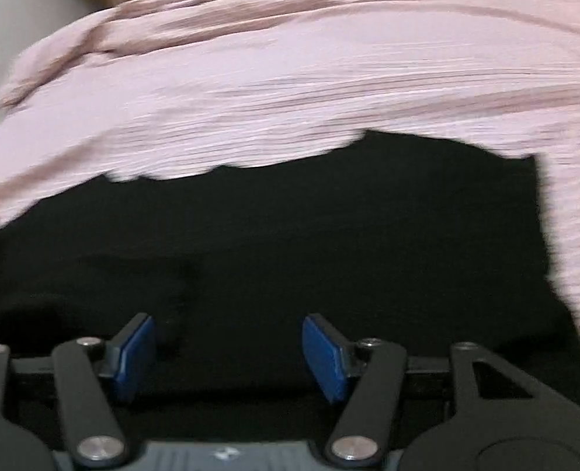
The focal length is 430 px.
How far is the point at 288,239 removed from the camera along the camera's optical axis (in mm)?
281

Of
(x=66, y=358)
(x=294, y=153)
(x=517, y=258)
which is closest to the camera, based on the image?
(x=66, y=358)

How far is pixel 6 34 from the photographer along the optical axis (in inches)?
73.46

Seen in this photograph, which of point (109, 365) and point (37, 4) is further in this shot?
point (37, 4)

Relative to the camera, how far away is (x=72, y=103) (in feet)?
2.321

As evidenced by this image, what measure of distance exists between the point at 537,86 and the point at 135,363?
409 millimetres

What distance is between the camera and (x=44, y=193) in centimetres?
42.7

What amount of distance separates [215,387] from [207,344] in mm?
30

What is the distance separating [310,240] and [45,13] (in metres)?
2.847

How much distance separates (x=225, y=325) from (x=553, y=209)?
22.0 cm

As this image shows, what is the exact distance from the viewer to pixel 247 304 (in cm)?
24.2

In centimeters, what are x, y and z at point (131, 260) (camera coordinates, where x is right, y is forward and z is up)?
(-11.3, 29.7, -1.8)

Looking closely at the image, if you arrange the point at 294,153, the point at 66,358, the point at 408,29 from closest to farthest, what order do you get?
the point at 66,358, the point at 294,153, the point at 408,29

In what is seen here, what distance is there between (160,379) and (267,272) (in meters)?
0.091

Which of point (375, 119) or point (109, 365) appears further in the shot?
point (375, 119)

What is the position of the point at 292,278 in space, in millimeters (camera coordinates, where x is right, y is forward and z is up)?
(2, 252, -25)

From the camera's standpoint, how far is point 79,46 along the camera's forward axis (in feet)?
3.154

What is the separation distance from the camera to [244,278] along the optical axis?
0.260m

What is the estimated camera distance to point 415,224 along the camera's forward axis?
26.2 cm

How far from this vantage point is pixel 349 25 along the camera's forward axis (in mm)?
684

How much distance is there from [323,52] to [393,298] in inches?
17.76

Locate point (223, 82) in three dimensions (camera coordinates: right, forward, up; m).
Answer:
(-0.087, 0.556, 0.207)

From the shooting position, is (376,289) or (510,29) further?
(510,29)
